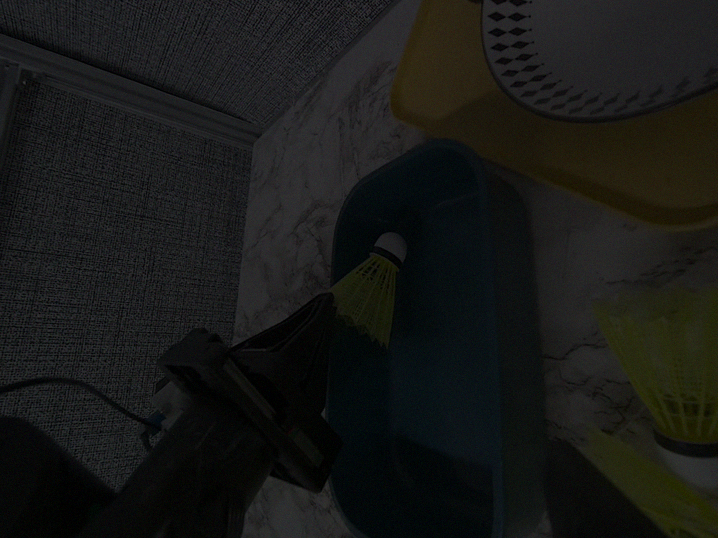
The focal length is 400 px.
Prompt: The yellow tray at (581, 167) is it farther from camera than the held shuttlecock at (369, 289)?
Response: no

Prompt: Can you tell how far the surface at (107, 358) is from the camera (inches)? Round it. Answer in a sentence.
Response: The distance between the lens and the surface at (107, 358) is 27 inches.

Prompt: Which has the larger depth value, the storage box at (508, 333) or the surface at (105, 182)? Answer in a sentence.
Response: Out of the storage box at (508, 333) and the surface at (105, 182), the one further from the camera is the surface at (105, 182).

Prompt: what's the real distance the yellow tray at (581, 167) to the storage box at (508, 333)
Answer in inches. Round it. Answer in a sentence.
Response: The actual distance between the yellow tray at (581, 167) and the storage box at (508, 333) is close to 4 inches.

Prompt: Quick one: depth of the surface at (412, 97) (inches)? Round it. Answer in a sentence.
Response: The distance from the camera to the surface at (412, 97) is 15 inches.

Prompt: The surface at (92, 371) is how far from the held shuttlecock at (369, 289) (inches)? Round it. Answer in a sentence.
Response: The 3D distance between the held shuttlecock at (369, 289) and the surface at (92, 371) comes to 24 inches.

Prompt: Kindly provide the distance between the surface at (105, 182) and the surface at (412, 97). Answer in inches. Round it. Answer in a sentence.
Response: The segment joining the surface at (105, 182) and the surface at (412, 97) has a length of 23 inches.

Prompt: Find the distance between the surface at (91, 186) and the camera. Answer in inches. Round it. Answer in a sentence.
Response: The range from the camera to the surface at (91, 186) is 27 inches.

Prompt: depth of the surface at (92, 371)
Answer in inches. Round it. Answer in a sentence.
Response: The camera is separated from the surface at (92, 371) by 27 inches.

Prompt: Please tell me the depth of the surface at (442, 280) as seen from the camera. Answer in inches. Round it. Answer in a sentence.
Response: From where the picture was taken, the surface at (442, 280) is about 13 inches away.

